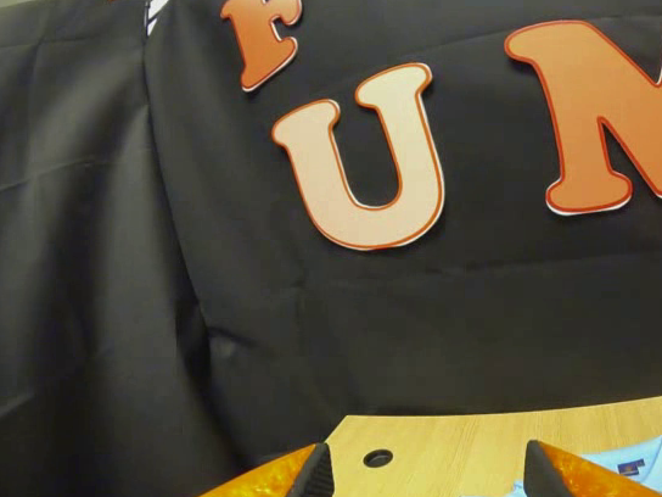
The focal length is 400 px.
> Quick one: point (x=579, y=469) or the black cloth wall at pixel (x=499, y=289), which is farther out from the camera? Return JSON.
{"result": "black cloth wall at pixel (x=499, y=289)"}
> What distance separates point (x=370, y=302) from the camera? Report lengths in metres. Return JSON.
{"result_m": 0.646}
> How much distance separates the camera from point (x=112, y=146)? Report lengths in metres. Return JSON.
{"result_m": 0.724}
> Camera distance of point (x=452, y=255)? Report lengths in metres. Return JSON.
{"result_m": 0.555}
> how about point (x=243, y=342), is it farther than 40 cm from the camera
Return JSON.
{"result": true}
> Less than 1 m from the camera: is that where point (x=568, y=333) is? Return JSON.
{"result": true}
